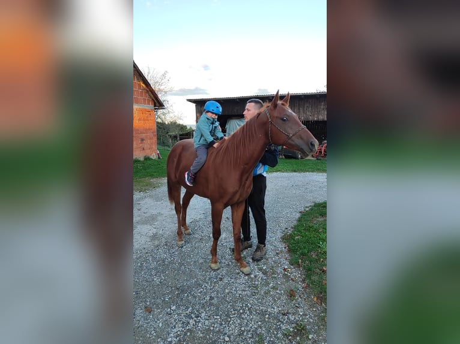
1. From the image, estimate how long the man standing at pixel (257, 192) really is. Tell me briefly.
Estimated 1.88 meters.
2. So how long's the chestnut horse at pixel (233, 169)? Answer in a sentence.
It's about 2.00 meters long.
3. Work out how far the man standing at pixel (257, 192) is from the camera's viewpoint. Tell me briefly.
Roughly 3.11 meters.
